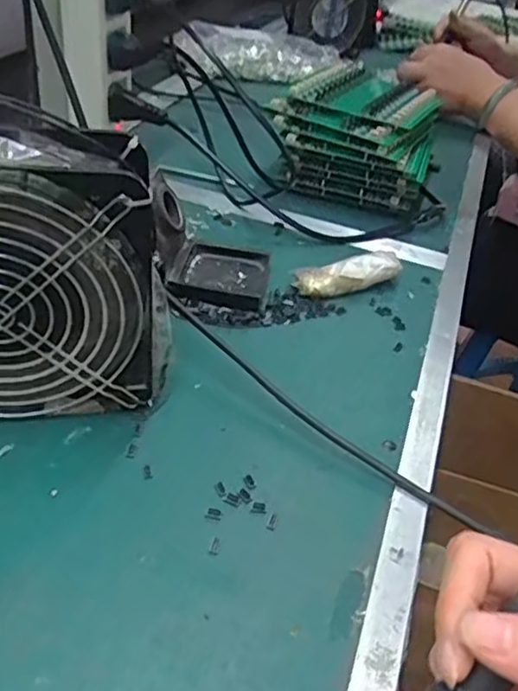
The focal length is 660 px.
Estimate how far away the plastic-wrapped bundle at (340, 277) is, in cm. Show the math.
Opposite edges: (296, 288), (400, 263)
Physical size ≈ 8.6 cm
Size in the image = sqrt((400 - 296)^2 + (288 - 263)^2) = 107 px
Distance = focal length * physical size / size in the image = 660 * 8.6 / 107 = 53.0 cm
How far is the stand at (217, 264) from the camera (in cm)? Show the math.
Opposite edges: (153, 208), (266, 294)
Physical size ≈ 10.6 cm
Size in the image = sqrt((266 - 153)^2 + (294 - 208)^2) = 142 px
Distance = focal length * physical size / size in the image = 660 * 10.6 / 142 = 49.3 cm
